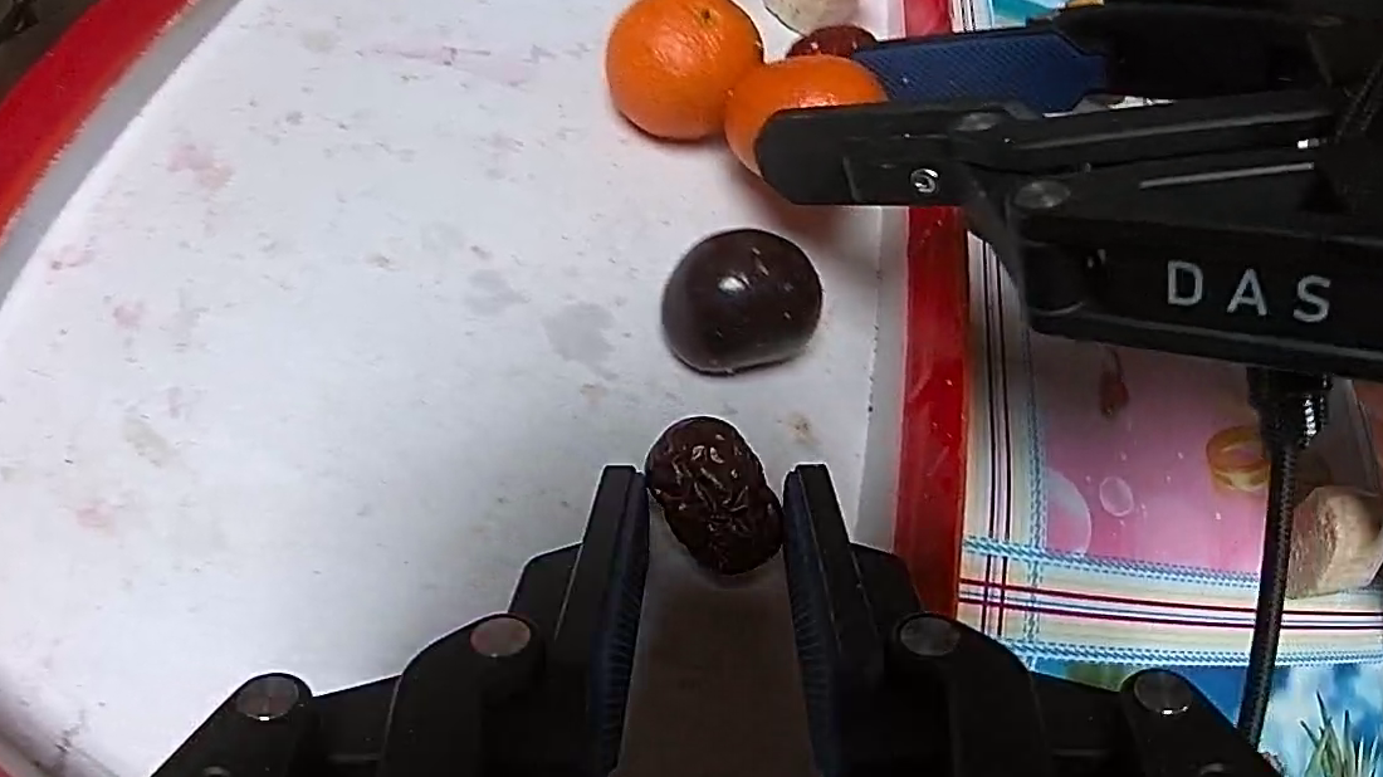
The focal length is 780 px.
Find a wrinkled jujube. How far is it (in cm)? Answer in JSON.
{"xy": [717, 493], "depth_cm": 11.9}
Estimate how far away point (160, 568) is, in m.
0.105
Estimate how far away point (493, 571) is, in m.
0.120
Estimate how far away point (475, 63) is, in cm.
18.7
